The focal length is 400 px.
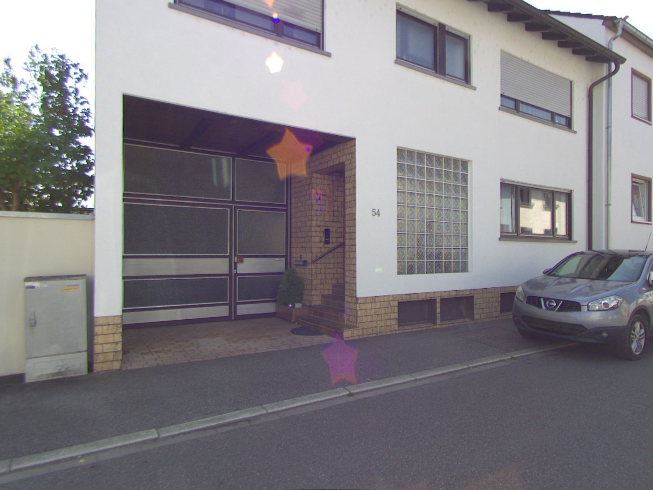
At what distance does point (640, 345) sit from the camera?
6486mm

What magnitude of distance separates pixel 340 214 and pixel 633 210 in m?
10.3

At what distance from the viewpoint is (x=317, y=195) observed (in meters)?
8.22

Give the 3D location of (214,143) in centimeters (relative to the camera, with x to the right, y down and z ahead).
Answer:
(-218, -189, 782)

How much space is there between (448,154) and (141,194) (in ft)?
19.6

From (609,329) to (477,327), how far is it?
2272mm

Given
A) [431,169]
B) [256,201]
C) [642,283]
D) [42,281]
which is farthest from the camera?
[256,201]

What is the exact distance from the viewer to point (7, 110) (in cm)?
517

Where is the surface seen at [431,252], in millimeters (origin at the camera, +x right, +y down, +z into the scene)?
(2100, 134, 8004)

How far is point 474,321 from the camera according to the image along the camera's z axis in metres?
8.21

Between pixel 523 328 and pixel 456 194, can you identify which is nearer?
pixel 523 328

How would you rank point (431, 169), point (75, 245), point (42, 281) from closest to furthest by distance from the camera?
point (42, 281), point (75, 245), point (431, 169)

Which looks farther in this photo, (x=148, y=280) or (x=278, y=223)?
(x=278, y=223)

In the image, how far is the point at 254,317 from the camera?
8.44 metres

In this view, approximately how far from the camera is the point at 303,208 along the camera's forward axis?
827 cm

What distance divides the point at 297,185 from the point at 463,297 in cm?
418

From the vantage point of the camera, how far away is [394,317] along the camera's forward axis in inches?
289

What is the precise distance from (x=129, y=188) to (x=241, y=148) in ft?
7.11

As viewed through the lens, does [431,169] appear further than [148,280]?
Yes

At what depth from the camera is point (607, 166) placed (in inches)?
438

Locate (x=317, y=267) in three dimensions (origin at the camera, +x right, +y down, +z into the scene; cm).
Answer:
(-18, 45, 824)

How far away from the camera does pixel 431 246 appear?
7.97 metres

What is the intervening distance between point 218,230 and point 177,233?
0.77 m
